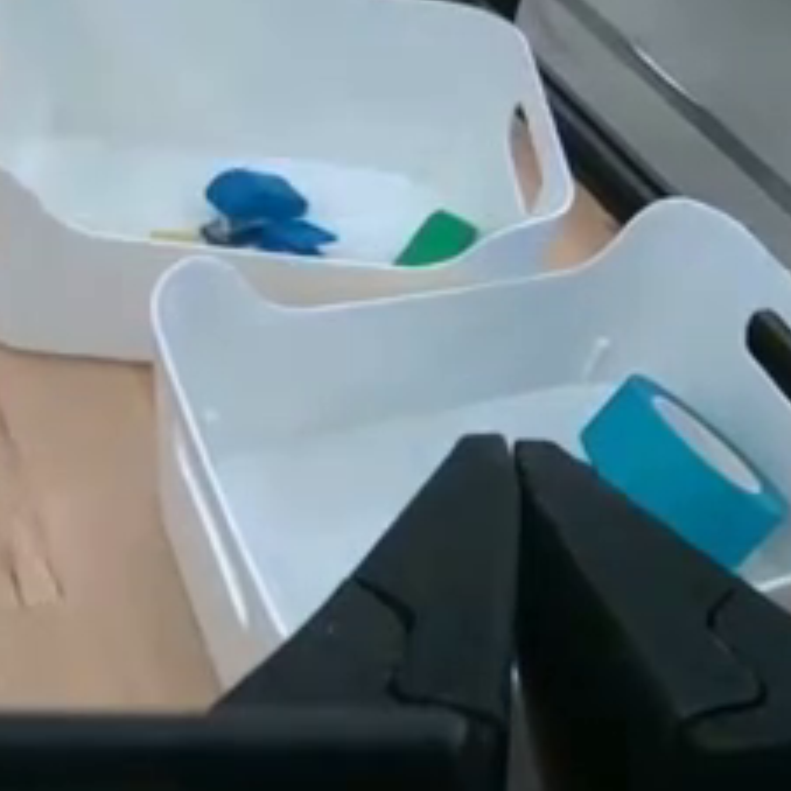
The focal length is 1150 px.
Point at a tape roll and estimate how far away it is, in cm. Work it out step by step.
Pixel: (656, 446)
Edges: (604, 409), (765, 538)
Apparent span = sqrt((765 - 604)^2 + (538 - 409)^2) = 206 px
Actual span ≈ 5.9 cm
Depth = focal length * actual span / apparent span = 1150 * 5.9 / 206 = 32.9 cm
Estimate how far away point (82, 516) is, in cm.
33.3
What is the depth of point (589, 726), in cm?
7.5
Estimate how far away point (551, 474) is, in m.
0.094
